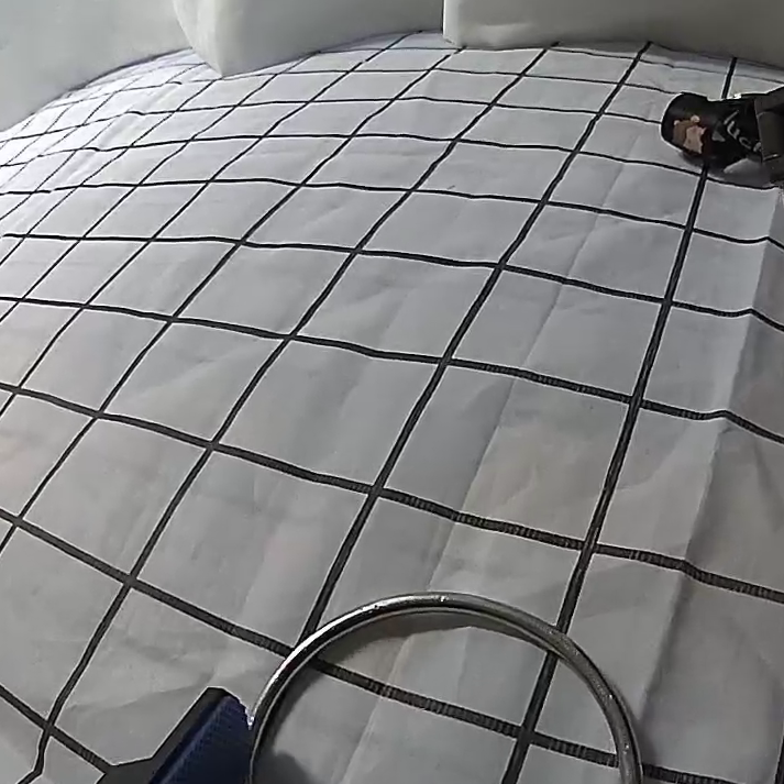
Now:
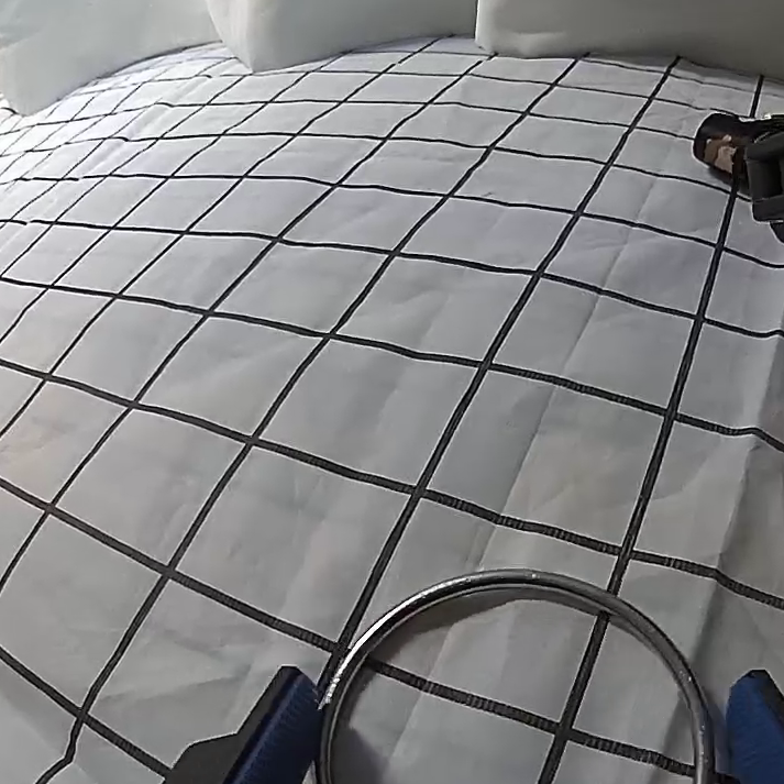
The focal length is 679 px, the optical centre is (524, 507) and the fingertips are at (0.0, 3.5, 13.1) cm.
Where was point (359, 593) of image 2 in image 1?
[315, 597]
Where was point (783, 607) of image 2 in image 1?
[759, 595]
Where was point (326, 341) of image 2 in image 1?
[286, 342]
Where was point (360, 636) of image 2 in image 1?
[297, 649]
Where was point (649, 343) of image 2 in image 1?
[614, 330]
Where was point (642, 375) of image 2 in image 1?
[607, 363]
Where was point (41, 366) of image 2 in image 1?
[11, 380]
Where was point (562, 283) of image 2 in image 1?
[525, 274]
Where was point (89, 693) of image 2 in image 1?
[55, 705]
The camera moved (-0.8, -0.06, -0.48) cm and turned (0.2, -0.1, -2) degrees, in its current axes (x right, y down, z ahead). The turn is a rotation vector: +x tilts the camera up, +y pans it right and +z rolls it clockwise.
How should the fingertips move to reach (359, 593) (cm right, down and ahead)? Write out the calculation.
Same point in image 1: (315, 597)
Lens distortion: too large to triangulate
Depth ≈ 13.4 cm
Right of the camera = (x - centre x) × depth / focal length = (359 - 524) × 13.4 / 679 = -3.3 cm
Down from the camera = (y - centre y) × depth / focal length = (593 - 507) × 13.4 / 679 = 1.7 cm
Offset = (right, down, depth) - fingertips = (-3.3, 1.7, 13.4) - (0.0, 3.5, 13.1) = (-3.3, -1.8, 0.3) cm
If I closed now, would that point be between the fingertips? maybe
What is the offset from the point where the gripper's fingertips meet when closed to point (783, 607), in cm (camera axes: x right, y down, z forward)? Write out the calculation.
Same point in image 1: (759, 595)
Lens distortion: too large to triangulate
Depth ≈ 12.9 cm
Right of the camera ≈ 5.2 cm
Down from the camera ≈ 2.0 cm
Offset = (right, down, depth) - fingertips = (5.2, 2.0, 12.9) - (0.0, 3.5, 13.1) = (5.2, -1.5, -0.2) cm
If I closed now, would that point be between the fingertips? no
